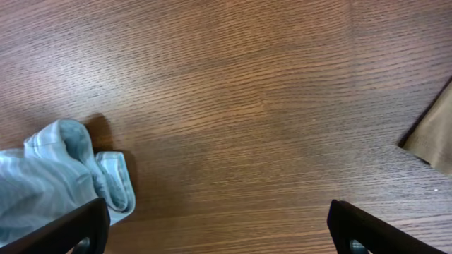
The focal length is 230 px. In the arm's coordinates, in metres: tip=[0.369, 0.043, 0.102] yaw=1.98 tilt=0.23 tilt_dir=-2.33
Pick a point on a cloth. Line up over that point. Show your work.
Cloth: pixel (427, 144)
Spot straight below the gripper: (235, 138)
Gap right in the image ≈ 0.156 m
Gap up in the image ≈ 0.001 m
Image right, in the arm's axes = (cos(yaw), sin(yaw)) = (cos(1.98), sin(1.98)) = (-0.398, 0.917)
Image up, in the arm's axes = (-sin(yaw), cos(yaw)) = (-0.917, -0.398)
Move = gap right · image right + gap up · image up = 0.156 · (-0.398, 0.917) + 0.001 · (-0.917, -0.398) = (-0.063, 0.143) m
Target = tip + move = (0.369, 0.043) + (-0.063, 0.143) = (0.306, 0.186) m
Length of the move = √((-0.063)² + 0.143²) = 0.156 m
Already lined up (within 0.02 m)? 0.156 ≥ 0.02, so no
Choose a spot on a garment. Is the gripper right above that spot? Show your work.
Garment: pixel (55, 176)
Spot straight below the gripper: (235, 138)
Gap right in the image ≈ -0.172 m
Gap up in the image ≈ -0.041 m
Image right, in the arm's axes = (cos(yaw), sin(yaw)) = (cos(1.98), sin(1.98)) = (-0.398, 0.917)
Image up, in the arm's axes = (-sin(yaw), cos(yaw)) = (-0.917, -0.398)
Move = gap right · image right + gap up · image up = -0.172 · (-0.398, 0.917) + (-0.041) · (-0.917, -0.398) = (0.106, -0.141) m
Target = tip + move = (0.369, 0.043) + (0.106, -0.141) = (0.475, -0.098) m
Length of the move = √(0.106² + (-0.141)²) = 0.176 m
Lined up (within 0.02 m)? 0.176 ≥ 0.02, so no
